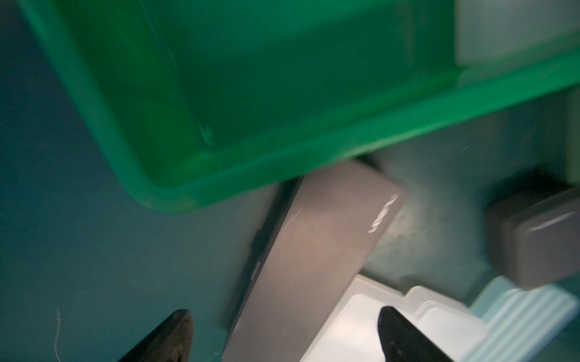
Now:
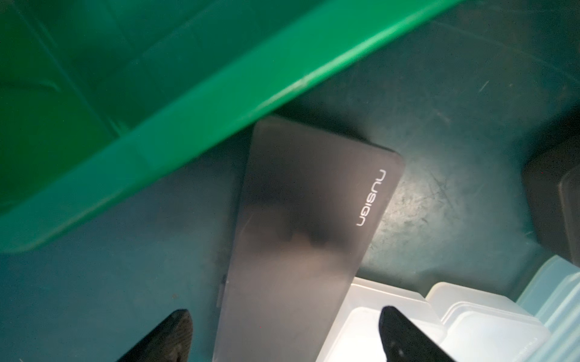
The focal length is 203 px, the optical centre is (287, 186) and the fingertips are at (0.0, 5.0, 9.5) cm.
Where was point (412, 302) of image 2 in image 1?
[396, 297]
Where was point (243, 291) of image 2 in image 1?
[277, 268]
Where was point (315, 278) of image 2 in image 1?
[330, 267]
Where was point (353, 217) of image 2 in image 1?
[367, 226]
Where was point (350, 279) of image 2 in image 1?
[355, 273]
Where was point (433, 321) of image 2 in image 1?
[410, 312]
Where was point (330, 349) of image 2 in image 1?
[330, 326]
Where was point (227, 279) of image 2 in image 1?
[267, 257]
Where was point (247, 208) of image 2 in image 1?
[297, 207]
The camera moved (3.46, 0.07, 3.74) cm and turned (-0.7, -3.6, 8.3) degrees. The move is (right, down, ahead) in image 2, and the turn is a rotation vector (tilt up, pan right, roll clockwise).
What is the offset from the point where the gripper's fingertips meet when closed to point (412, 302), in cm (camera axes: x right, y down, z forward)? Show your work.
Match in image 1: (396, 297)
Lens distortion: small, but non-square pixels can throw off triangulation
Depth ≈ 14.7 cm
Right of the camera ≈ 9.1 cm
Down from the camera ≈ 7.8 cm
Offset = (right, down, depth) − fingertips = (9.1, 7.8, 14.7) − (0.0, 5.0, 9.5) = (9.1, 2.8, 5.2) cm
Between the fingers? no
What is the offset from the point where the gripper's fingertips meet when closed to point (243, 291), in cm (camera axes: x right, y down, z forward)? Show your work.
Match in image 1: (277, 268)
Lens distortion: small
Corrected for the turn = (277, 268) rotated by (0.7, 3.6, -8.3) degrees = (301, 265)
Shift in x = 301 − 243 = 58 px
Pixels from centre = 301 − 287 = 14 px
Depth = (focal length × move right − pixels from centre × move ahead) / shift = (203 × 3.46 − 14 × 3.74) / 58 = (702.38 − 52.36) / 58 = 650.02 / 58 = 11.2 cm
Right of the camera ≈ -2.4 cm
Down from the camera ≈ 5.4 cm
Offset = (right, down, depth) − fingertips = (-2.4, 5.4, 11.2) − (0.0, 5.0, 9.5) = (-2.4, 0.4, 1.7) cm
Between the fingers? maybe
